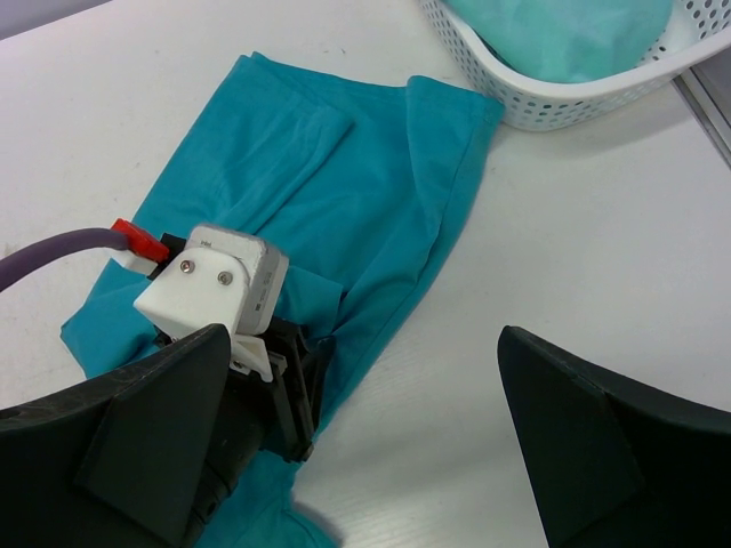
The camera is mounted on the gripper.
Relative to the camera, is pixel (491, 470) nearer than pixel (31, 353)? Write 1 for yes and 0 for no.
1
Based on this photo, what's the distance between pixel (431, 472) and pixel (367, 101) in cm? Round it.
32 centimeters
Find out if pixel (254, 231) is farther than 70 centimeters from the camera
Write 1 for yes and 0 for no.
0
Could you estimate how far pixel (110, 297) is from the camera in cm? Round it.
37 centimeters
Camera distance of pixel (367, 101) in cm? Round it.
41 centimeters
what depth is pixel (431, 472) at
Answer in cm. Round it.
33 centimeters
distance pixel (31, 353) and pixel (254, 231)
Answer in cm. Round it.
22 centimeters
